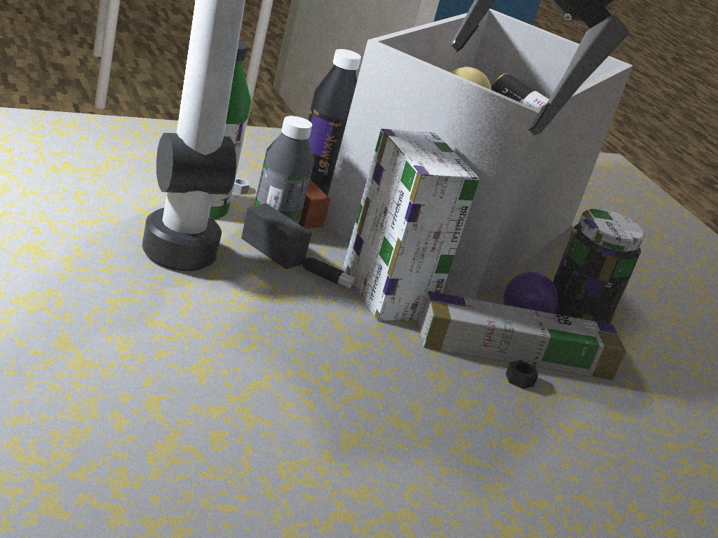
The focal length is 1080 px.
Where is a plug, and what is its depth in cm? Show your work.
Pixel: (328, 272)
Edges: (303, 261), (354, 283)
Apparent size = sqrt((354 - 303)**2 + (283 - 261)**2) = 56 px
Real size ~ 5.8 cm
Distance from the camera = focal length * real size / apparent size = 1080 * 5.8 / 56 = 111.9 cm
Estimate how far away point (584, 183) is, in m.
1.352
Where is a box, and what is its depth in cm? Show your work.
Pixel: (520, 335)
Edges: (420, 318), (623, 355)
Apparent size = sqrt((623 - 420)**2 + (355 - 318)**2) = 206 px
Real size ~ 20.4 cm
Distance from the camera = focal length * real size / apparent size = 1080 * 20.4 / 206 = 107.0 cm
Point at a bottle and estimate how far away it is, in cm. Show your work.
Pixel: (287, 169)
Edges: (277, 210), (299, 117)
Apparent size = sqrt((299 - 277)**2 + (210 - 117)**2) = 96 px
Real size ~ 10.1 cm
Distance from the camera = focal length * real size / apparent size = 1080 * 10.1 / 96 = 113.6 cm
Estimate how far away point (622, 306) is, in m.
1.232
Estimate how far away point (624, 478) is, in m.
0.946
